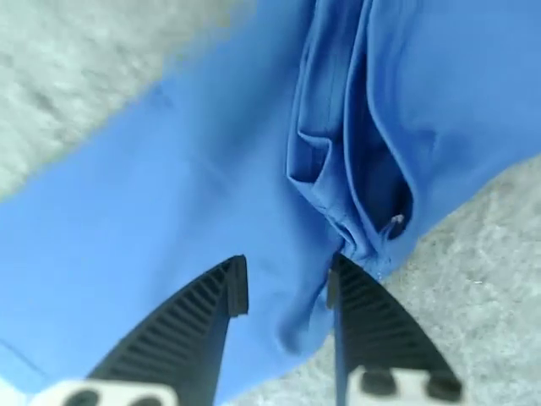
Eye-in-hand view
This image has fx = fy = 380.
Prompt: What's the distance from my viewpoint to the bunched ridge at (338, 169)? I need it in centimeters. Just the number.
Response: 16.1

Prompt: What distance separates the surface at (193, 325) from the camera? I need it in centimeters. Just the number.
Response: 9.8

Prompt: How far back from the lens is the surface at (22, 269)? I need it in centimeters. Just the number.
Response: 18.6

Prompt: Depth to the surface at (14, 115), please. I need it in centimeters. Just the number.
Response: 16.0

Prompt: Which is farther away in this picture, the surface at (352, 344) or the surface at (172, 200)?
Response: surface at (172, 200)

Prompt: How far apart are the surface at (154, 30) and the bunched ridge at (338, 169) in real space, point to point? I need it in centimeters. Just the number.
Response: 9.2

